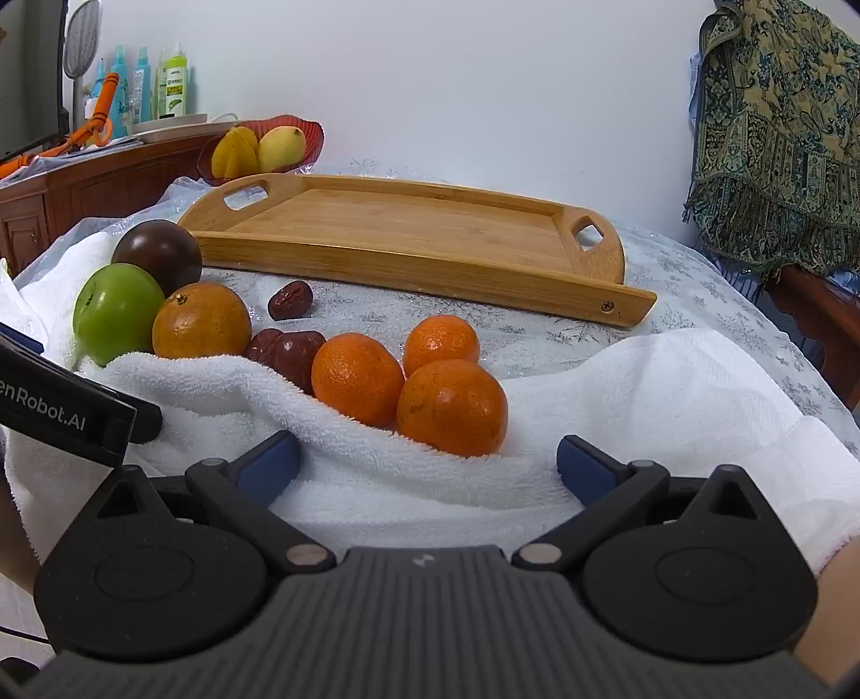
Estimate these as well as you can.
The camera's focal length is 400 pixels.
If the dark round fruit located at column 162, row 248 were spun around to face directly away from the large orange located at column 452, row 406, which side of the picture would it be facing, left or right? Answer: left
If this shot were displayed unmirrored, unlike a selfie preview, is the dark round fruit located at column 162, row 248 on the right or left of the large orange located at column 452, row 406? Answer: left
